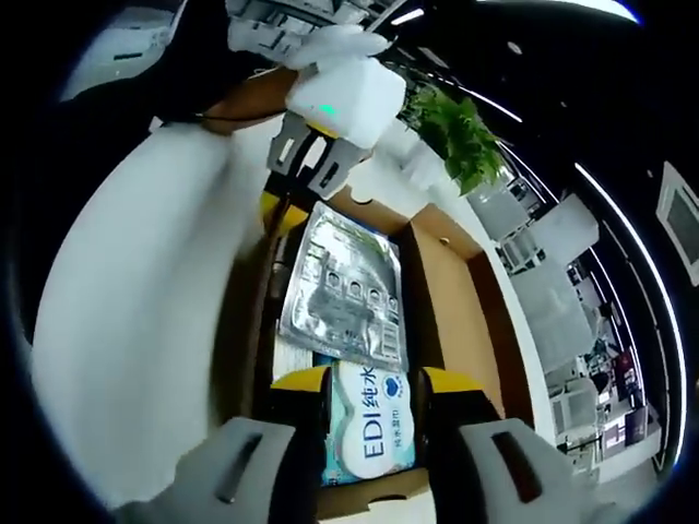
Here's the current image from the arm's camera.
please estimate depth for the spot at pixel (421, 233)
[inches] Roughly 11.7 inches
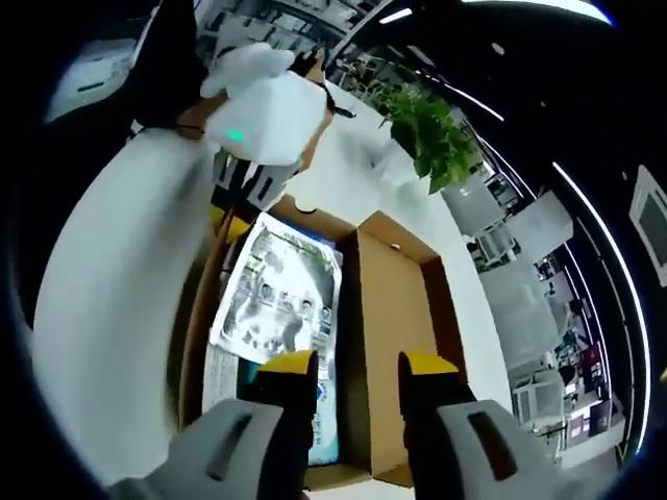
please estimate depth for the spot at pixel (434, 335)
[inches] Roughly 11.6 inches
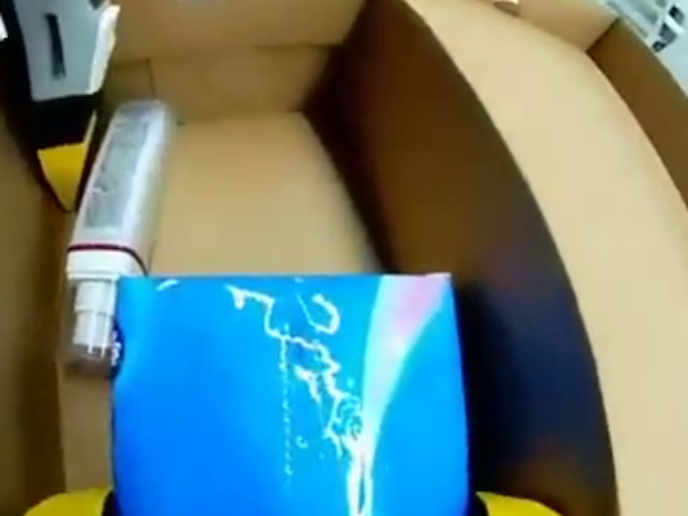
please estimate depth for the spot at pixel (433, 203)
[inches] Roughly 5.5 inches
